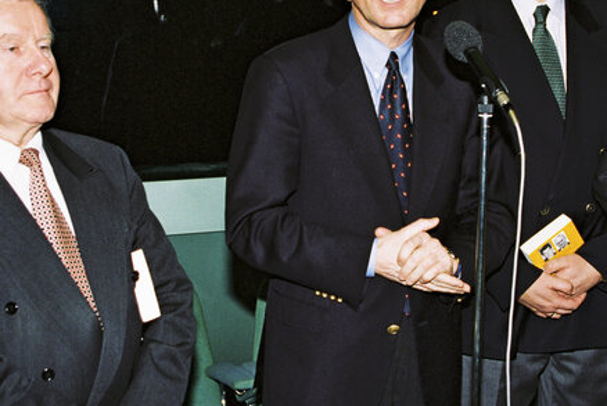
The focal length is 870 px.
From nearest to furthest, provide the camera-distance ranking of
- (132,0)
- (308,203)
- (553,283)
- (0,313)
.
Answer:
(0,313) < (308,203) < (553,283) < (132,0)

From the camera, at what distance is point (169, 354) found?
2.08 metres

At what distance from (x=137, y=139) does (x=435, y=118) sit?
1878mm

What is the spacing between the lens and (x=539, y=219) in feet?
8.25

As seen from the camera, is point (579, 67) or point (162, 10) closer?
point (579, 67)

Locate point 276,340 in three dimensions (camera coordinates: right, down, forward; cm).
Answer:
(-7, 34, 216)

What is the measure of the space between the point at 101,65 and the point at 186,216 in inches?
28.4

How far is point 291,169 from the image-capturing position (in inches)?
81.2

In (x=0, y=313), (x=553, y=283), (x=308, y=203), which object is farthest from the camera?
(x=553, y=283)

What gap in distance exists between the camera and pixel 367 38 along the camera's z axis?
214 cm

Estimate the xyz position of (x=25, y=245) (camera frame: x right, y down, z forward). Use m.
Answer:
(-0.56, 0.09, 1.78)

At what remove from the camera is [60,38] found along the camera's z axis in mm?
3474

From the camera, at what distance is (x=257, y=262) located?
2034 millimetres

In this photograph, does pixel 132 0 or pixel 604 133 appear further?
pixel 132 0

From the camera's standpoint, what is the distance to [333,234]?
1.99m

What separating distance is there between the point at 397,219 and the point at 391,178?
0.10m

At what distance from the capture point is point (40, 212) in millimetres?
1879

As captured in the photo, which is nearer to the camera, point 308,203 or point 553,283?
point 308,203

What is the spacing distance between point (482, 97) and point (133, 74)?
7.53 feet

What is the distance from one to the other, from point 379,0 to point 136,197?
2.45 feet

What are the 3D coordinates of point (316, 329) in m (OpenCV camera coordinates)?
(0.03, 0.30, 2.09)

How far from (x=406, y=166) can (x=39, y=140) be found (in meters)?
0.85

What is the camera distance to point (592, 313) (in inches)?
101
